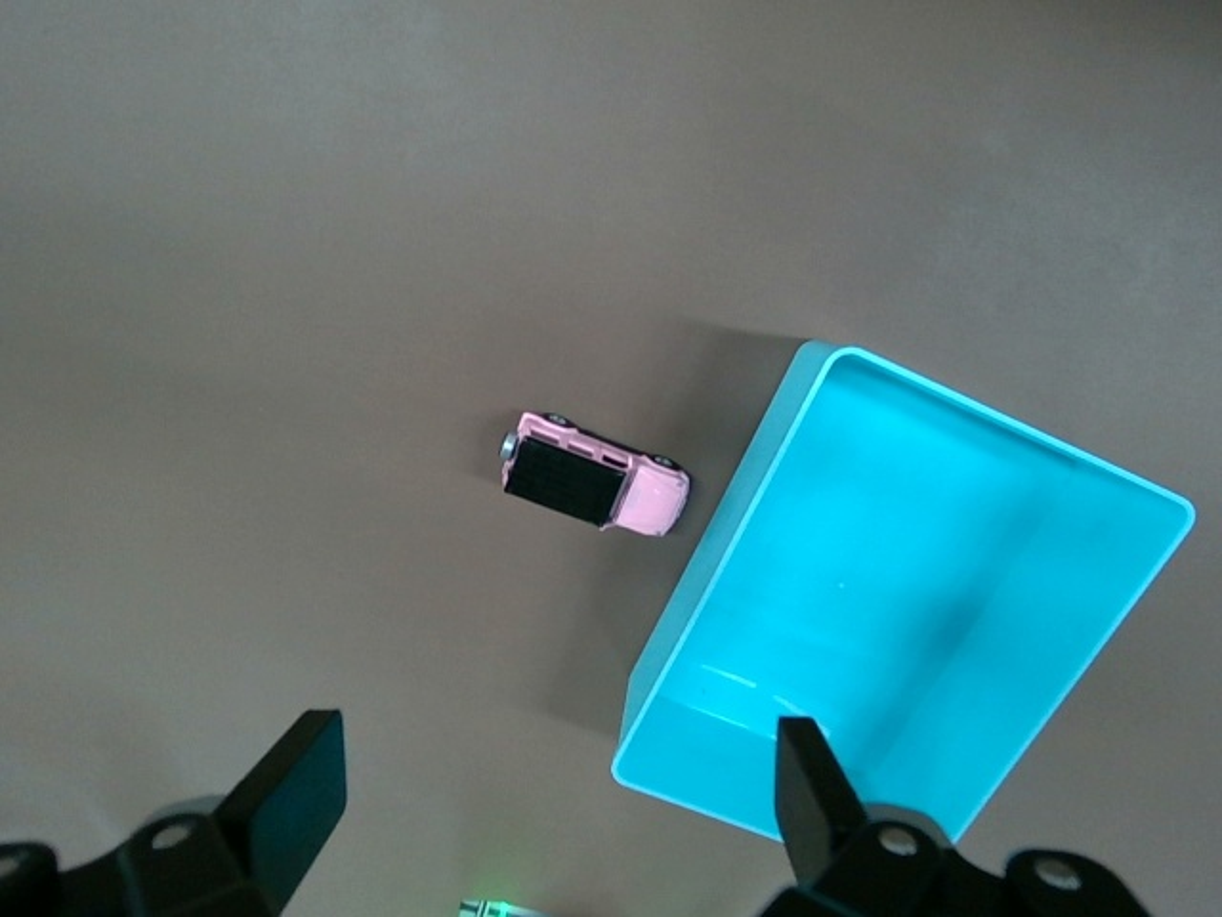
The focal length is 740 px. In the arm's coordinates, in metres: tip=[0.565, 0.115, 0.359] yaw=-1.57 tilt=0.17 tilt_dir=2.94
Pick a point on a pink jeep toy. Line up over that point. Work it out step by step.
Pink jeep toy: pixel (566, 469)
Where the gripper would land: (611, 399)
Offset right in the image ≈ -0.028 m
Offset up in the image ≈ -0.037 m
Image right, in the arm's axes = (cos(yaw), sin(yaw)) = (cos(-1.57), sin(-1.57)) = (0.001, -1.000)
Image up, in the arm's axes = (-sin(yaw), cos(yaw)) = (1.000, 0.001)
Move = offset right × image right + offset up × image up = -0.028 × (0.001, -1.000) + (-0.037) × (1.000, 0.001) = (-0.037, 0.028) m
New position = tip + move = (0.565, 0.115) + (-0.037, 0.028) = (0.528, 0.143) m
Length of the move = √((-0.037)² + 0.028²) = 0.046 m
Lined up already (within 0.02 m)? 0.046 ≥ 0.02, so no
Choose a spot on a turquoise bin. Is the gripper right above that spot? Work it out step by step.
Turquoise bin: pixel (913, 568)
Where the gripper would land: (611, 399)
Offset right in the image ≈ 0.221 m
Offset up in the image ≈ -0.128 m
Image right, in the arm's axes = (cos(yaw), sin(yaw)) = (cos(-1.57), sin(-1.57)) = (0.001, -1.000)
Image up, in the arm's axes = (-sin(yaw), cos(yaw)) = (1.000, 0.001)
Move = offset right × image right + offset up × image up = 0.221 × (0.001, -1.000) + (-0.128) × (1.000, 0.001) = (-0.128, -0.221) m
New position = tip + move = (0.565, 0.115) + (-0.128, -0.221) = (0.437, -0.106) m
Length of the move = √((-0.128)² + (-0.221)²) = 0.255 m
Lined up (within 0.02 m)? 0.255 ≥ 0.02, so no
